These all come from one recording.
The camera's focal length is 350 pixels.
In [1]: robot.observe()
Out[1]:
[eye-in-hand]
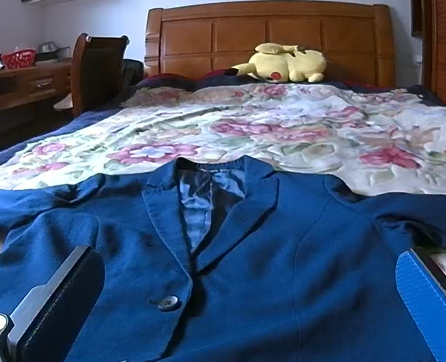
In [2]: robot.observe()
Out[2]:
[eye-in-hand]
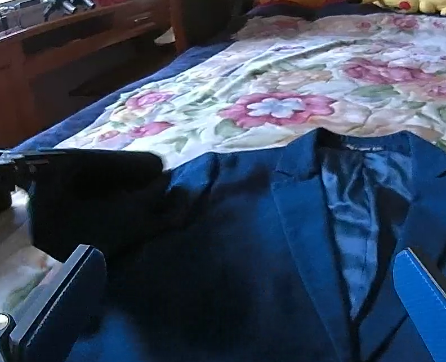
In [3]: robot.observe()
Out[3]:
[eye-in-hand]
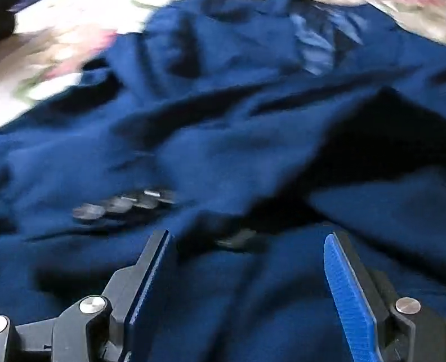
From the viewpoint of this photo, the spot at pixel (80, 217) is 0.179 m away.
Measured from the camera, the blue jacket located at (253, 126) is 0.215 m away.
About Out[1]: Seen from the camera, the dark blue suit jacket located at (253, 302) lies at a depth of 0.274 m.
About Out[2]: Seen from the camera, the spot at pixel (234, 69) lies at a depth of 0.849 m.
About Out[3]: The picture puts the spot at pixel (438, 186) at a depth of 0.192 m.
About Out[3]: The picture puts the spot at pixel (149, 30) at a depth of 0.359 m.
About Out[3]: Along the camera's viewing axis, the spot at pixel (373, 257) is 0.168 m out.
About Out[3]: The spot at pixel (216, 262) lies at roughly 0.161 m from the camera.
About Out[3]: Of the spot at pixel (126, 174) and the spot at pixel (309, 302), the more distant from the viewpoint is the spot at pixel (126, 174).
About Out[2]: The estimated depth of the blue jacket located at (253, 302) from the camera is 0.242 m.
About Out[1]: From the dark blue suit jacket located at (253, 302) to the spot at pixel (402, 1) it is 1.959 m.
